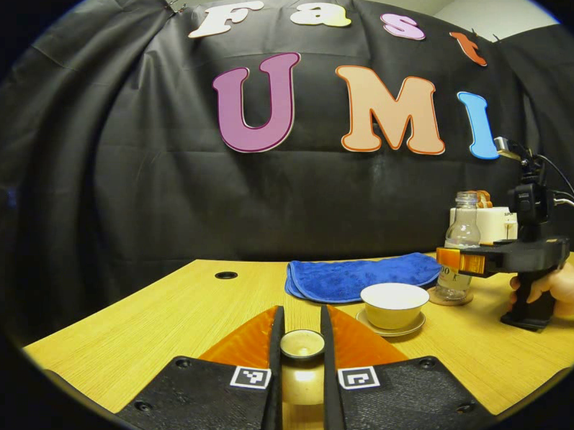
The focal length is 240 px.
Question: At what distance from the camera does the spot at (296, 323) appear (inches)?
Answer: Around 10.6in.

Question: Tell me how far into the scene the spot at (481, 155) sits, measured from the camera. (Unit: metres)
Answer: Roughly 0.548m.

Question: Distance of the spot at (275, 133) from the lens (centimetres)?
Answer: I'd say 52.6cm.

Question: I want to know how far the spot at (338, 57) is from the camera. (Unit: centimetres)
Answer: That's 54.0cm.

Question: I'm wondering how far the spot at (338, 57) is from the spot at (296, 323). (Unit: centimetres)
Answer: About 77.3cm, straight-line.

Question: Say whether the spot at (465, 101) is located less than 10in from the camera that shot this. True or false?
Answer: false

